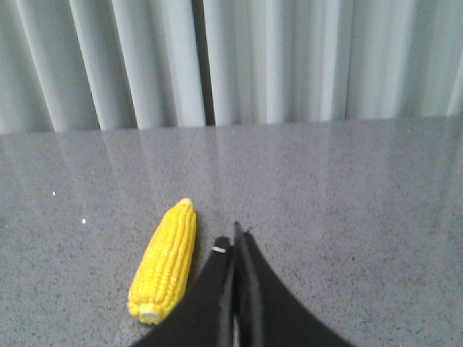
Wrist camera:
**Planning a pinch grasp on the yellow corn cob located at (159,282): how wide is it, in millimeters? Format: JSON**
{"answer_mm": 49}

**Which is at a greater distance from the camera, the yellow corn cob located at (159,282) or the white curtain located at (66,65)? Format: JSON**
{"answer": "white curtain"}

